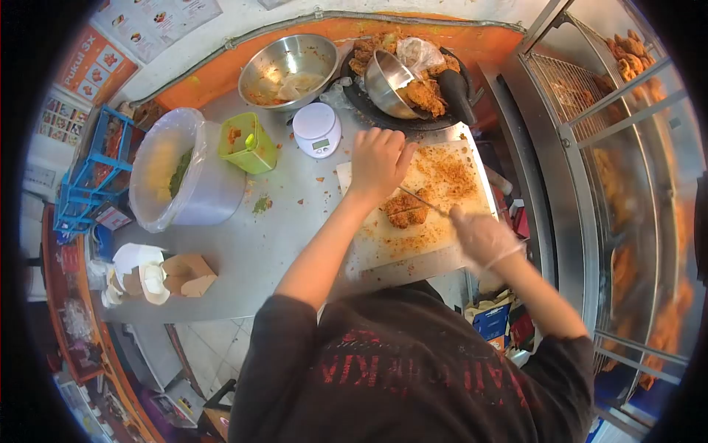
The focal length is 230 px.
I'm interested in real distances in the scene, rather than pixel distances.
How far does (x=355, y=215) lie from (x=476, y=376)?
27.6cm

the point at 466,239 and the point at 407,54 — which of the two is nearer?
the point at 466,239

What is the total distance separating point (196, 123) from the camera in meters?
0.292

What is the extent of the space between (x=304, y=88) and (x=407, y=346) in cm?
62.9

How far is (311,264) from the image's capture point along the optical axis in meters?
0.333

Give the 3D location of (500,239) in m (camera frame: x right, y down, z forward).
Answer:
(0.204, 0.014, 0.299)

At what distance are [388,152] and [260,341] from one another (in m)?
0.323

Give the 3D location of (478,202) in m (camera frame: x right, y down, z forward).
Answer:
(0.276, -0.068, 0.505)

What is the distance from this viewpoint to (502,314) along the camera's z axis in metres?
1.052

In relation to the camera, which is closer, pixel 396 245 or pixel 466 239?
pixel 466 239

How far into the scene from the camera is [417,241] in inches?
20.01

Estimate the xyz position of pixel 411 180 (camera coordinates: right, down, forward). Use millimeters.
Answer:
(107, -116, 511)

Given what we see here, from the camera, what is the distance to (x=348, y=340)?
0.236m

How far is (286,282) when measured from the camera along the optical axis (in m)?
0.323

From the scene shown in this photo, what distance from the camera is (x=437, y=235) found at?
19.88 inches

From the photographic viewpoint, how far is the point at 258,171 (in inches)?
20.40

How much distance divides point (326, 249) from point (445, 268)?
32.8 cm

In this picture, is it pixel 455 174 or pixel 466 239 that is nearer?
pixel 466 239

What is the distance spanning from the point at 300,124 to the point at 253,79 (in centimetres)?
20.5

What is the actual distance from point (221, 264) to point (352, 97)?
54.4cm

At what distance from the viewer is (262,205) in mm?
521
